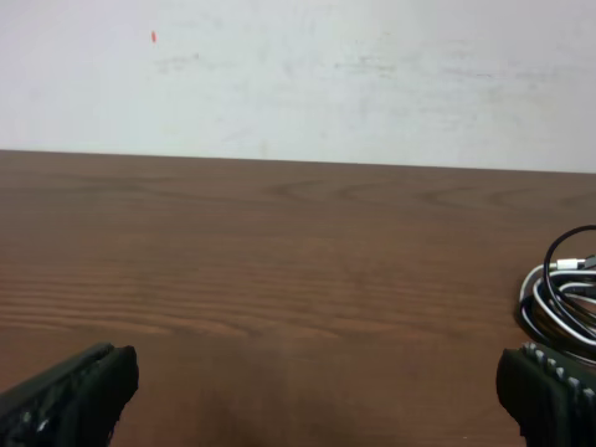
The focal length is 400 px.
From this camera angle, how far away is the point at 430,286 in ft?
1.23

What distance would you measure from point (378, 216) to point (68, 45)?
0.46 meters

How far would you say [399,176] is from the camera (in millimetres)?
580

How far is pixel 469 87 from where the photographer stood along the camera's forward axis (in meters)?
0.55

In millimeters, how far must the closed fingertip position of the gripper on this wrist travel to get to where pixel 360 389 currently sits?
206

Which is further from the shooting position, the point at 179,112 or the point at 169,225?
the point at 179,112

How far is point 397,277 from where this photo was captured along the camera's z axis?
15.12 inches

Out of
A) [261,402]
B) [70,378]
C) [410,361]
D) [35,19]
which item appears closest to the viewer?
[70,378]

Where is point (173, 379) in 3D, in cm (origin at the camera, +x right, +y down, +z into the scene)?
(-8.6, 10.8, 28.4)

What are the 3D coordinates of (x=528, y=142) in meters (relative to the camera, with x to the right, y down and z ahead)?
(0.350, -0.124, 0.590)

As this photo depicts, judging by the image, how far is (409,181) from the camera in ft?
1.87

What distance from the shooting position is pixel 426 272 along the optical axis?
39.2cm

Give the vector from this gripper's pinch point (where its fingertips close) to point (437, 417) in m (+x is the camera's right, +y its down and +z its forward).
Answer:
(0.088, 0.095, 0.165)

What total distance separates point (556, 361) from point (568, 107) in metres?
0.63

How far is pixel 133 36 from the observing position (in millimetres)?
535

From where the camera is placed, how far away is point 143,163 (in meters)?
0.60

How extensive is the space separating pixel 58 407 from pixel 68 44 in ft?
1.98

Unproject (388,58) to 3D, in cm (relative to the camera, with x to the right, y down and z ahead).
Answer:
(12.2, -22.2, 53.8)

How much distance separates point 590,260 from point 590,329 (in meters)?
0.08

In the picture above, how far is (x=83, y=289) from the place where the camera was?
1.184 ft

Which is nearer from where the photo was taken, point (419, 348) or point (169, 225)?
point (419, 348)

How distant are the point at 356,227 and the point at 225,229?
14.8 cm

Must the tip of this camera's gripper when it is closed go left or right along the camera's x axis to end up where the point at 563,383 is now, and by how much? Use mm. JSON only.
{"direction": "right", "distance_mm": 44}

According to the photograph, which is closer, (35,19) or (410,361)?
(410,361)

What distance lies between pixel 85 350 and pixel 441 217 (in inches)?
15.42

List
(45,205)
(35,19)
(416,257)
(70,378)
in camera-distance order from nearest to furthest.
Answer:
(70,378), (416,257), (45,205), (35,19)

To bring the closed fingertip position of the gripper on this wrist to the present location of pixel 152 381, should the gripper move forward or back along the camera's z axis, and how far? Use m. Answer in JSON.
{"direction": "forward", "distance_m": 0.187}
